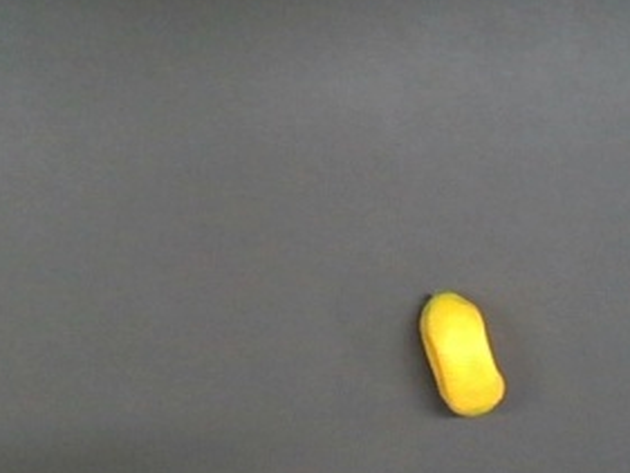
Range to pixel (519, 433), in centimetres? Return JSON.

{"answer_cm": 60.5}

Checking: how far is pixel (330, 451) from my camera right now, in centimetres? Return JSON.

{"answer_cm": 60.3}

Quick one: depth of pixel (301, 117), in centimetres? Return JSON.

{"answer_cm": 58.9}

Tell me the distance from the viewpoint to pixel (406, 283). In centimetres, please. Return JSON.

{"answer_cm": 59.7}

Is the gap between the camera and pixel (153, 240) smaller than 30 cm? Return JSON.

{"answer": false}

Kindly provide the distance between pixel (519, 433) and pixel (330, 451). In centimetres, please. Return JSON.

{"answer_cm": 13.6}

